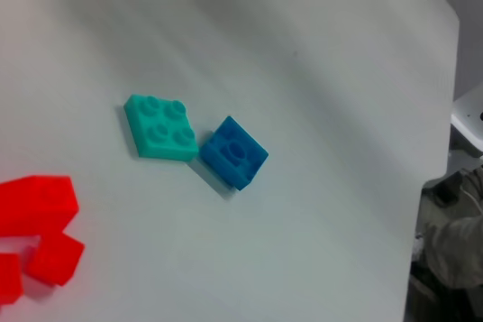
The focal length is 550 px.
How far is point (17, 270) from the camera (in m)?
0.19
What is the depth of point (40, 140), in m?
0.24
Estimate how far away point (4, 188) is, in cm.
20.1
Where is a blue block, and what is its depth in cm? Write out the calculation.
Pixel: (232, 151)
Edge pixels: (213, 135), (254, 174)
Apparent size = √((254 - 213)² + (174 - 135)²) = 57 px
Real size ≈ 3.0 cm
Distance from the camera = focal length · real size / apparent size = 550 · 3.0 / 57 = 28.9 cm
